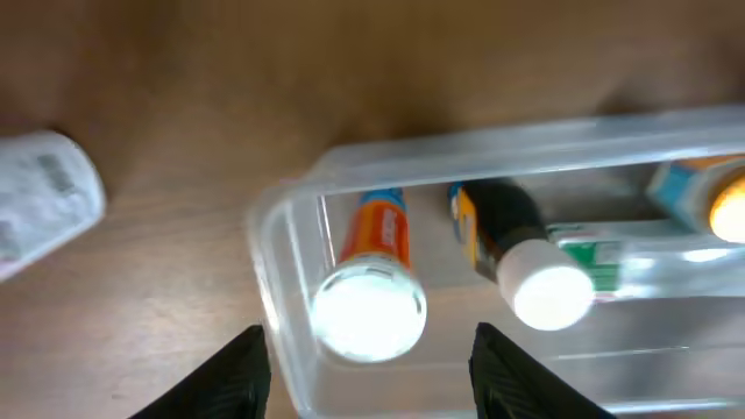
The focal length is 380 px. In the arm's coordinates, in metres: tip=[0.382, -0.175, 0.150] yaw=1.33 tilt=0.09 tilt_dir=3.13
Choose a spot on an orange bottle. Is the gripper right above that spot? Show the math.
Orange bottle: at (367, 305)
Going straight down, the gripper lands at: (371, 302)
Gap right in the picture ≈ -0.002 m
Gap up in the picture ≈ -0.001 m
Picture right, in the arm's axes = (cos(yaw), sin(yaw)) = (cos(1.33), sin(1.33)) = (0.238, 0.971)
Picture up, in the arm's axes = (-sin(yaw), cos(yaw)) = (-0.971, 0.238)
Move = gap right · picture right + gap up · picture up = -0.002 · (0.238, 0.971) + (-0.001) · (-0.971, 0.238) = (0.000, -0.002) m
Goal = tip + move = (0.382, -0.175) + (0.000, -0.002) = (0.382, -0.177) m
Length of the move = √(0.000² + (-0.002)²) = 0.002 m
Lined up (within 0.02 m)? 0.002 < 0.02, so yes
